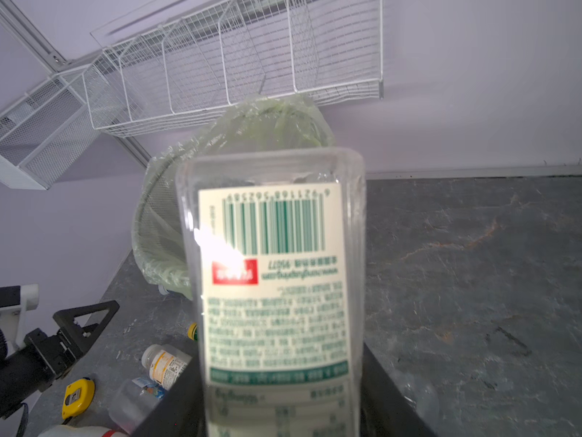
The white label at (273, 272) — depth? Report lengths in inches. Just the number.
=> 2.3
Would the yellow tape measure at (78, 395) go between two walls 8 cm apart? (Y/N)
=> Y
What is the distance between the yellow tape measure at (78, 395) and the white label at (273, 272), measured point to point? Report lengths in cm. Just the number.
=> 69.1
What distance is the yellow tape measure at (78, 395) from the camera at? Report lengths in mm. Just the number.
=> 498
